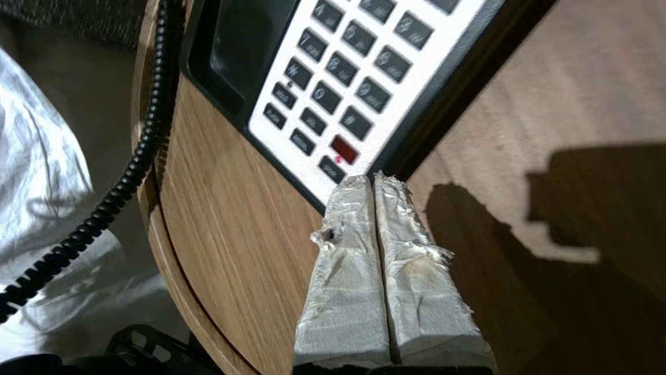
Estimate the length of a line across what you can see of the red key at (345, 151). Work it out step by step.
True span ~ 1.4 cm
Edge pixels: (333, 139), (354, 159)
Span in pixels = sqrt((354 - 333)**2 + (159 - 139)**2) = 29 px
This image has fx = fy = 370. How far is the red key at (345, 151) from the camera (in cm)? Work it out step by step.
Distance from the camera = focal length * true span / span in pixels = 370 * 1.4 / 29 = 17.9 cm
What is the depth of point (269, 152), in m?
0.206
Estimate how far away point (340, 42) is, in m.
0.167
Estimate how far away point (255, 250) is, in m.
0.271
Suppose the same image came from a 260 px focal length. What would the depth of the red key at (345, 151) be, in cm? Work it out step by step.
Distance from the camera = focal length * true span / span in pixels = 260 * 1.4 / 29 = 12.6 cm
